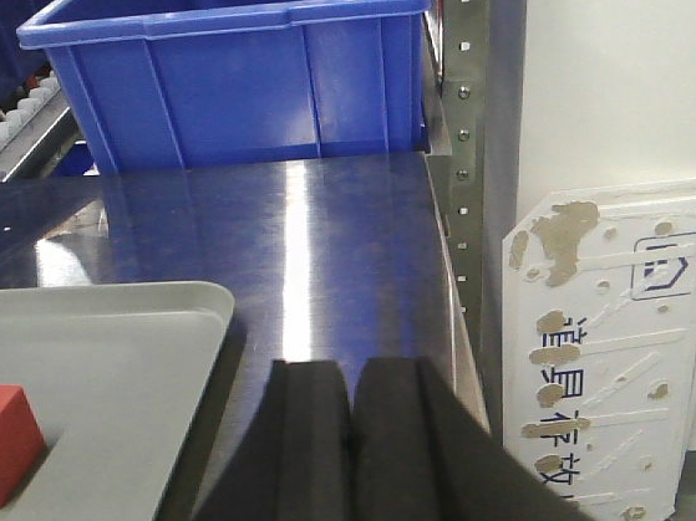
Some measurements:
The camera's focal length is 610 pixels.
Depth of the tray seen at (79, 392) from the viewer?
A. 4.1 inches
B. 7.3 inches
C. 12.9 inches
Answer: C
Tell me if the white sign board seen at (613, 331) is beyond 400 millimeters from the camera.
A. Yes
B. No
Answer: A
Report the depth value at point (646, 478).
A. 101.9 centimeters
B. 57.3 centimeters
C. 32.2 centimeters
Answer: A
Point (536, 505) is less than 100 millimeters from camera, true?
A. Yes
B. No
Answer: A
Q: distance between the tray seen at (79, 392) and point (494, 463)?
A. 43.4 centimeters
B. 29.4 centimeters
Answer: B
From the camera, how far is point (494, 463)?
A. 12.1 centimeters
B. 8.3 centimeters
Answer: B
